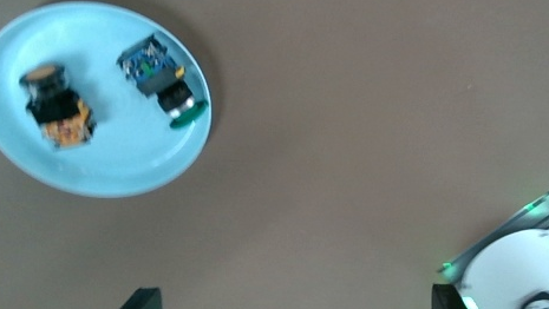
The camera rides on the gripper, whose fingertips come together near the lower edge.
The gripper should point straight at the light blue plate @ <134, 155>. How far must it move in each in-plane direction? Answer in a sentence.
The offset is 18 cm left and 1 cm up.

Distance the end effector must still advance to come level with the light blue plate @ <134, 155>? Tell me briefly.
Estimated 27 cm.

